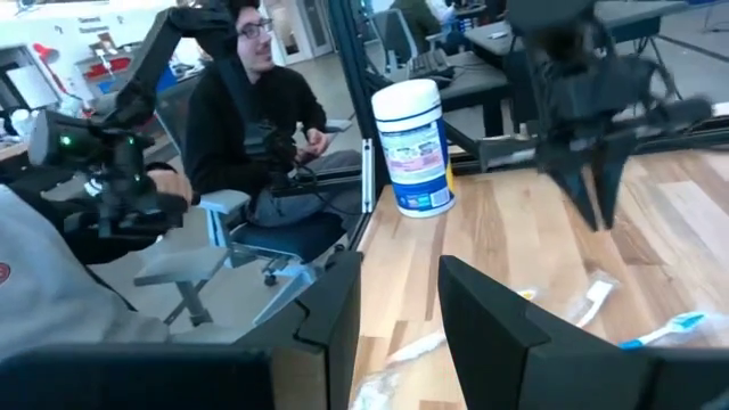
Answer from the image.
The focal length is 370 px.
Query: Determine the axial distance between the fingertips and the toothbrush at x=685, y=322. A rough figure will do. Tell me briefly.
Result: Around 0.19 meters to go.
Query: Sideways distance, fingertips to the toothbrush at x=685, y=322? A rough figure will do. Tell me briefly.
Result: It's 0.29 meters to the right.
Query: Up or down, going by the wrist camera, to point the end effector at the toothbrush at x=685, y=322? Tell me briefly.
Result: That's a move down.
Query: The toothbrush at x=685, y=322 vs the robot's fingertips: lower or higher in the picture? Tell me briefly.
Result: In the picture, the toothbrush at x=685, y=322 appears lower than the robot's fingertips.
